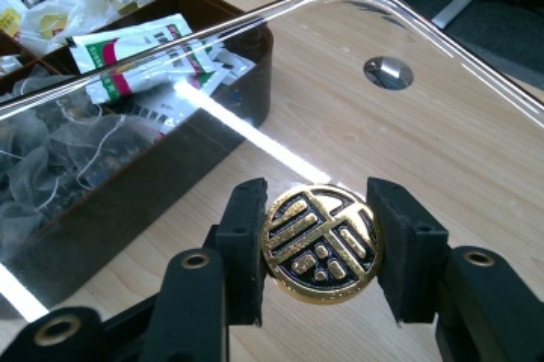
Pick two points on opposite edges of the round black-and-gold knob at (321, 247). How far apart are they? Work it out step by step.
Physical span ~ 3.2 cm
Opposite edges: (302, 187), (339, 300)
Span in the image = sqrt((339 - 302)**2 + (300 - 187)**2) = 119 px
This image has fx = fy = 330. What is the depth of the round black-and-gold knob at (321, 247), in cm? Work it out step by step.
Depth = focal length * physical span / span in the image = 330 * 3.2 / 119 = 8.9 cm
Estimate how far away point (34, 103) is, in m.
0.197
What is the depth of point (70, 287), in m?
0.190
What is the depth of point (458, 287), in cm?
6.4
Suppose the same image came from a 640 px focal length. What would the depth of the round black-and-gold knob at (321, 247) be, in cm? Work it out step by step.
Depth = focal length * physical span / span in the image = 640 * 3.2 / 119 = 17.2 cm
